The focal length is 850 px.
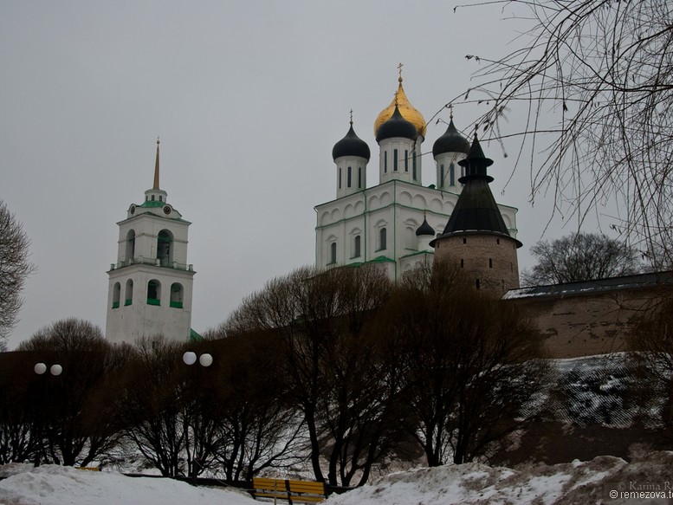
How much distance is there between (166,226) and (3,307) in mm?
34604

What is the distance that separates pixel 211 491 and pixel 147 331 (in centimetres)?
4078

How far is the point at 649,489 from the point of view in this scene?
6.99m

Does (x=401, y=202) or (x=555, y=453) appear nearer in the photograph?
(x=555, y=453)

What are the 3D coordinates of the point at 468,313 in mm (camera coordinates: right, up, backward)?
(3736, -1720, -24013)

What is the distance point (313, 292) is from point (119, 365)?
11.4 metres

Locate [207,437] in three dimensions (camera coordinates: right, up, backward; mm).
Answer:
(-3745, -5381, -24679)

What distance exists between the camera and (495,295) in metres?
33.3

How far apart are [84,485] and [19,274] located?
1179cm

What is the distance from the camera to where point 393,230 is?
49.1m

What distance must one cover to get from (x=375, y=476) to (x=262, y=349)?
5.38 m

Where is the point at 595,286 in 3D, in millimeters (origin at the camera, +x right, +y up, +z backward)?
(9723, -1268, -31712)

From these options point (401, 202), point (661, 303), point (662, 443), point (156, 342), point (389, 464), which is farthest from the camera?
point (401, 202)

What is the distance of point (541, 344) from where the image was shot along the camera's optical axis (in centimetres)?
2778

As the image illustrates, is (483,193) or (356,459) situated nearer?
(356,459)

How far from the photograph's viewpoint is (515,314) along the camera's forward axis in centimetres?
2663

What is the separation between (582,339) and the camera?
3139 cm

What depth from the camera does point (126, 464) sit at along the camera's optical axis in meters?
30.8

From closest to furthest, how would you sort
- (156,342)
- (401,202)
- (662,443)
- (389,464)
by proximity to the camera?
(662,443)
(389,464)
(156,342)
(401,202)

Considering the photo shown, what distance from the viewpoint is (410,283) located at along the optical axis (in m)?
28.2

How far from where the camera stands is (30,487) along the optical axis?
1292cm

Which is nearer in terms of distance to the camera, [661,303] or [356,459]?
[661,303]

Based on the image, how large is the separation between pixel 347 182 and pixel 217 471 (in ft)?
99.5
